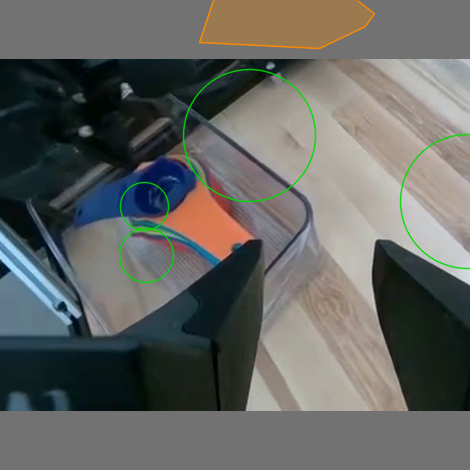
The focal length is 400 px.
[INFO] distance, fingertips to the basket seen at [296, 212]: 274 millimeters.
